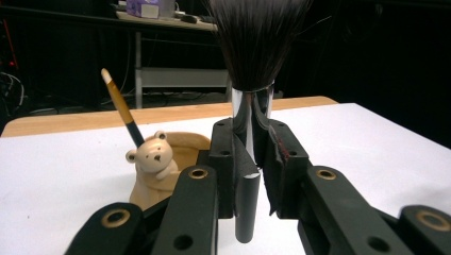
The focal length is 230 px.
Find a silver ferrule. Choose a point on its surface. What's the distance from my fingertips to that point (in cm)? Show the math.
Where the fingertips would meet: pixel (245, 143), depth ≈ 11.4 cm
Silver ferrule: pixel (251, 103), depth ≈ 8.7 cm
Ahead = object depth − fingertip depth = 8.7 − 11.4 = -2.7 cm
Right of the fingertips ≈ 0.0 cm
Down from the fingertips ≈ -1.7 cm
Distance = √(ahead² + right² + down²) = √((-2.7)² + 0.0² + (-1.7)²) = 3.2 cm
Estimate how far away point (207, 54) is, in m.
1.756
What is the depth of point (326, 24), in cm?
142.4
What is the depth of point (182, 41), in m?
1.614
